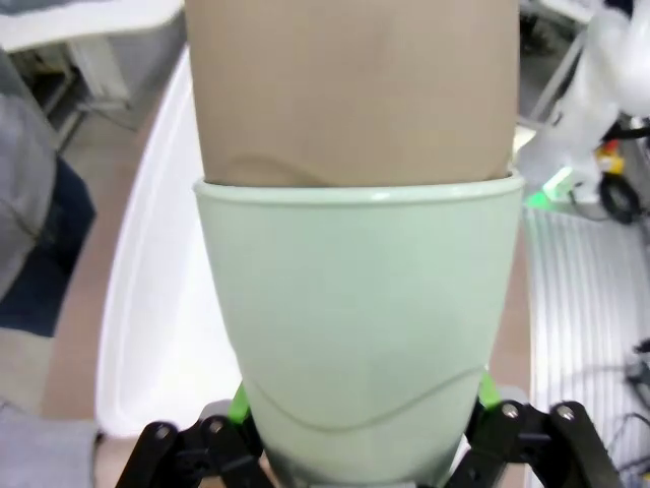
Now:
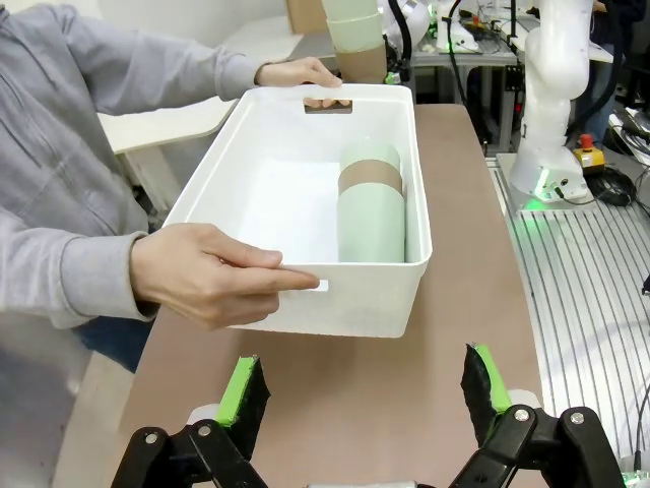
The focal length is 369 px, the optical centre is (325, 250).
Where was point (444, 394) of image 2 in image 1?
hidden
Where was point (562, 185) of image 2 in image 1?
[575, 187]
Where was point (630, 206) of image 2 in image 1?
[631, 227]
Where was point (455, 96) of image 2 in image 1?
hidden
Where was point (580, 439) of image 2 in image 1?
on the gripper
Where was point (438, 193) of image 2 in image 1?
hidden
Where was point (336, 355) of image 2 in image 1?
hidden
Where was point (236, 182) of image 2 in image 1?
[176, 168]
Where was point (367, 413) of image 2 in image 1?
out of view
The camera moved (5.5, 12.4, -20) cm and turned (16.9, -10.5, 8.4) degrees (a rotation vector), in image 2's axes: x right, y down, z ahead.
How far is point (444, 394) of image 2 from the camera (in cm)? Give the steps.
Same point in image 1: hidden, so can't triangulate
Depth by eye ≈ 43.0 cm
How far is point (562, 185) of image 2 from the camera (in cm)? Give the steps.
Same point in image 1: (575, 187)
Lens distortion: too large to triangulate
Depth by eye ≈ 78.5 cm
